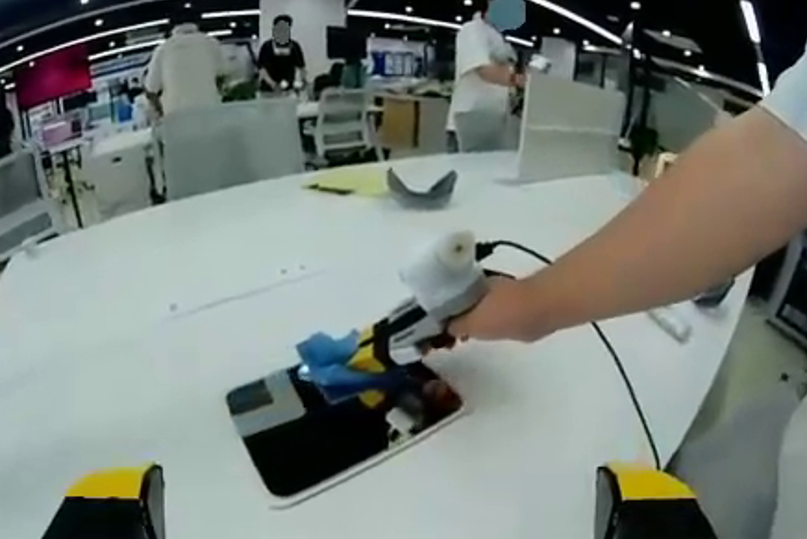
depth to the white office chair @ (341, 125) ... 299 cm
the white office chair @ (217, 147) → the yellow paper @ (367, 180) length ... 48 cm
